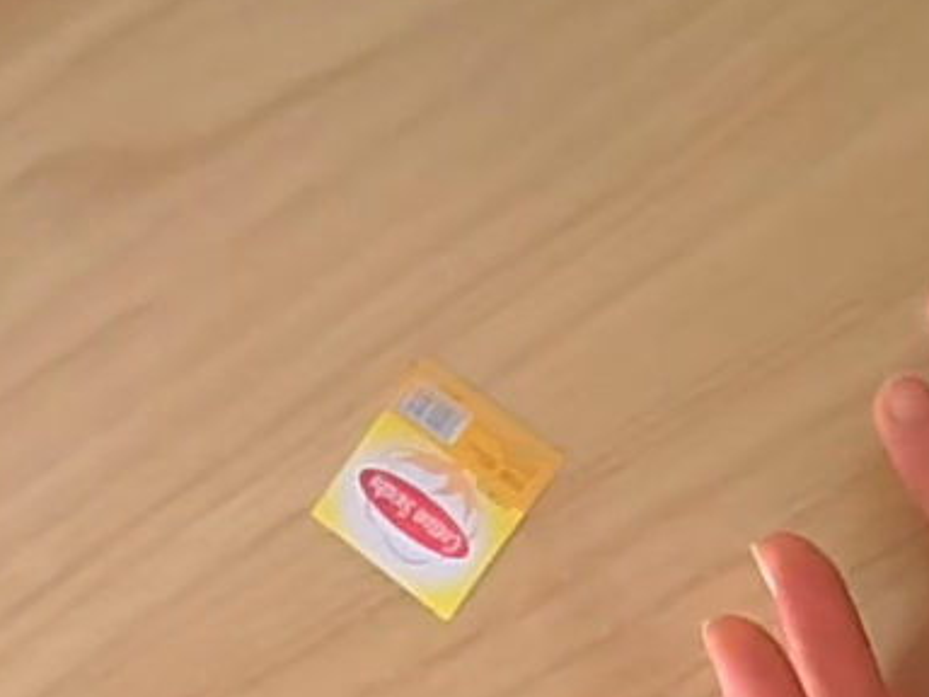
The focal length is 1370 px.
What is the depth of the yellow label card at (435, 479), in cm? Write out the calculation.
Edges: (495, 406), (376, 569)
Actual size ~ 4.4 cm
Size in pixels = sqrt((495 - 376)**2 + (569 - 406)**2) = 202 px
Depth = focal length * actual size / size in pixels = 1370 * 4.4 / 202 = 29.8 cm
